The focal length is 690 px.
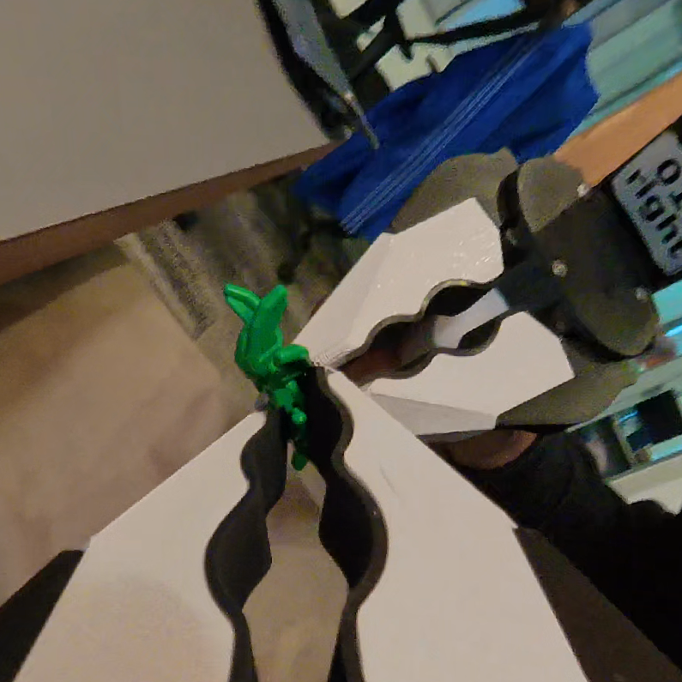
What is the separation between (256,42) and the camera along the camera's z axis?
1.455 feet

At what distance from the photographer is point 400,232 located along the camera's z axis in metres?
0.20

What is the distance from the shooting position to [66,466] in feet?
0.74

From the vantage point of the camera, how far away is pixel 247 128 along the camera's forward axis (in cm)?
33.8

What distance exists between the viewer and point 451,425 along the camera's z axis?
0.18 m

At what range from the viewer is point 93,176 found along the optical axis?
189mm

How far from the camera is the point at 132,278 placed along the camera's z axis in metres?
0.30

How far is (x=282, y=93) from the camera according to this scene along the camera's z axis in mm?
438

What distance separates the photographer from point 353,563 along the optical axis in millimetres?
105
